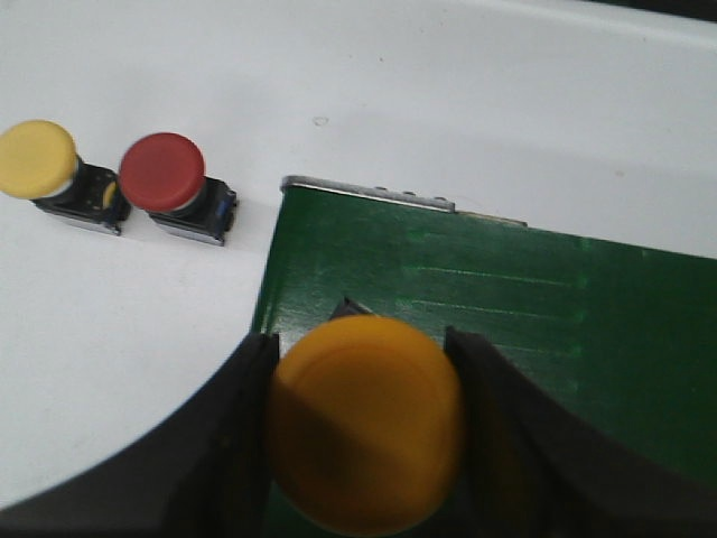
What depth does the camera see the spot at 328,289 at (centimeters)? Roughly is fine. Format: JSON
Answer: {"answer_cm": 24}
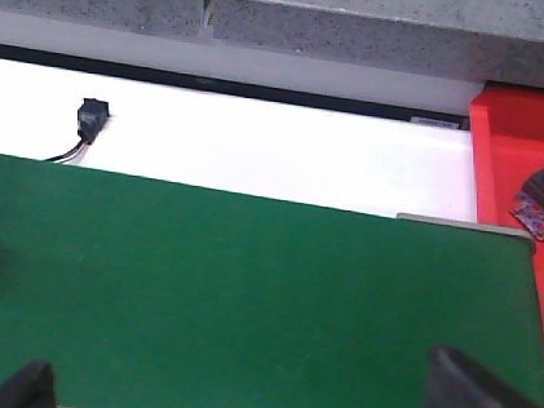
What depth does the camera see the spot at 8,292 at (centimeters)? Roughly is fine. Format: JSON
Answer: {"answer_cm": 31}
